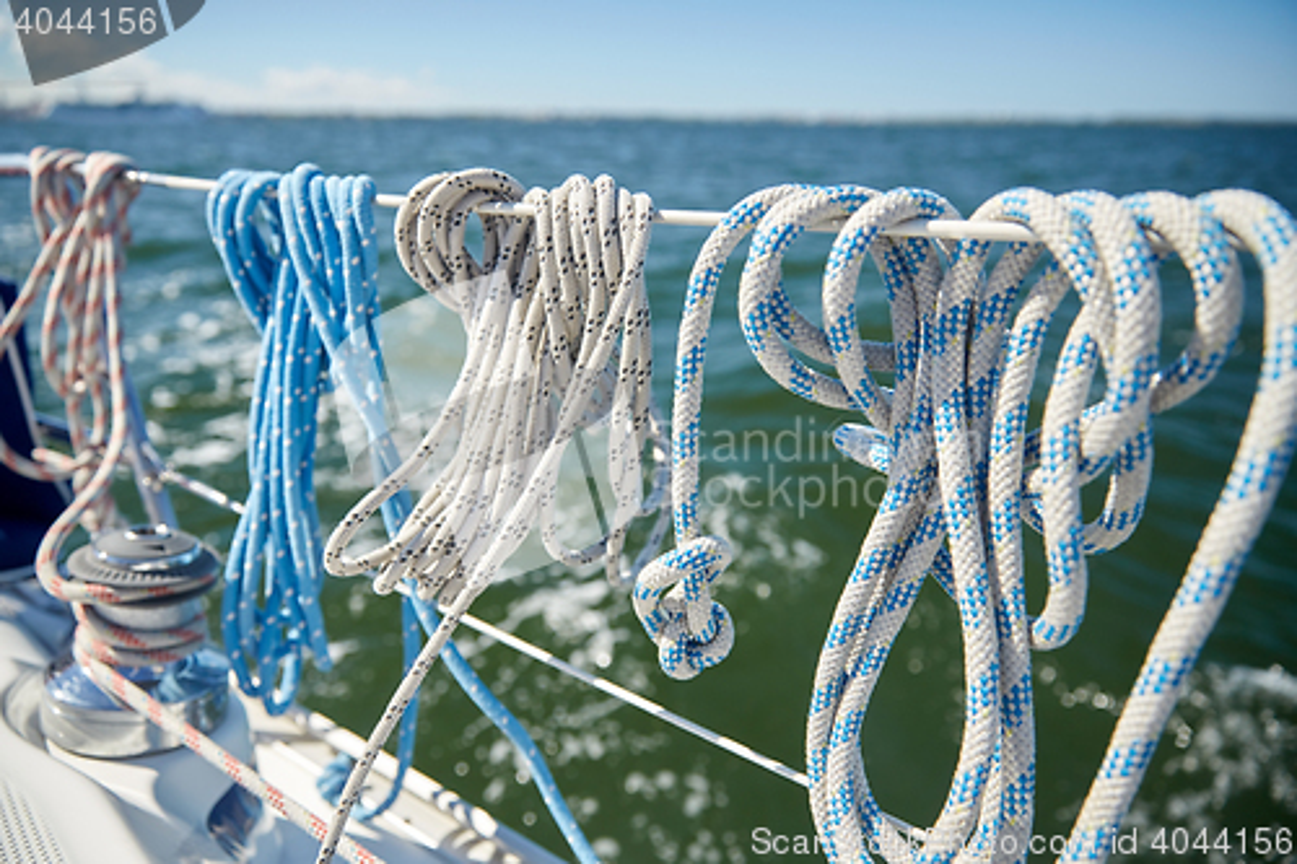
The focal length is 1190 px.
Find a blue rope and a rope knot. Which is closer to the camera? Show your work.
Blue rope: pixel (354, 369), depth ≈ 84.9 cm
Rope knot: pixel (686, 608), depth ≈ 72.3 cm
Comparison: 72.3 < 84.9
Closer: rope knot
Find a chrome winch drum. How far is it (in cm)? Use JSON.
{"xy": [164, 683], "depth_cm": 87.2}
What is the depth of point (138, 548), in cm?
86.3
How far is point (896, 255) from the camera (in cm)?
64.5
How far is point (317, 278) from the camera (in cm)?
87.0
